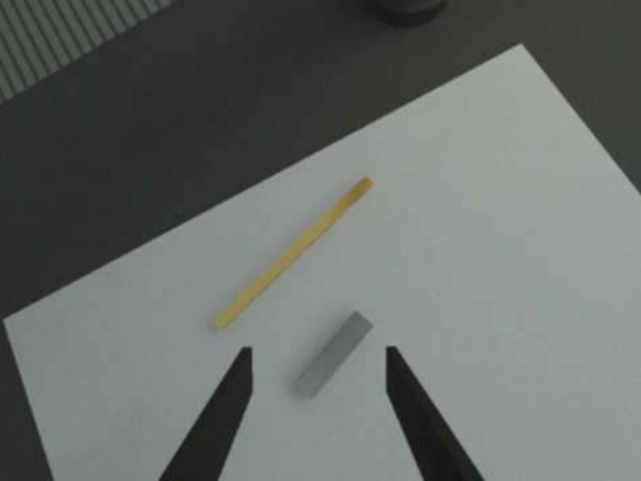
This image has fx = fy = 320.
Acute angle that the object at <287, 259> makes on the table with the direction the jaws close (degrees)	43
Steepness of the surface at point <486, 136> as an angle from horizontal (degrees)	0
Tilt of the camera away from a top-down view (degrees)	10
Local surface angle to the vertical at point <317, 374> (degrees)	89
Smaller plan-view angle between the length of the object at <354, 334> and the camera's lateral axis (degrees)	49
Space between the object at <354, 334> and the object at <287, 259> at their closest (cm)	6.7
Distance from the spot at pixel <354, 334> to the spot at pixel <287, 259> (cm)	8.3
